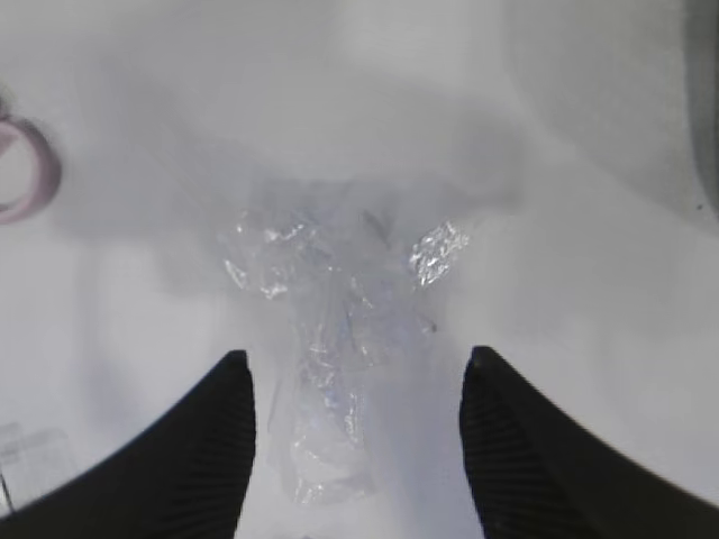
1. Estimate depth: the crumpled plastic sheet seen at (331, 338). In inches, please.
In this image, the depth of the crumpled plastic sheet seen at (331, 338) is roughly 7.5 inches.
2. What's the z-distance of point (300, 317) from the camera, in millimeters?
In this image, the depth of point (300, 317) is roughly 190 millimeters.
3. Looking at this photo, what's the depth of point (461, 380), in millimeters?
Along the camera's viewing axis, point (461, 380) is 196 millimeters out.
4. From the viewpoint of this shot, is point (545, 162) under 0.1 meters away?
Nope.
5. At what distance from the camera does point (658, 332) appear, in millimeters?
The depth of point (658, 332) is 203 millimeters.
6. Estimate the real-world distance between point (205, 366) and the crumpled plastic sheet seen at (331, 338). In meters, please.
The actual distance between point (205, 366) and the crumpled plastic sheet seen at (331, 338) is close to 0.044 meters.
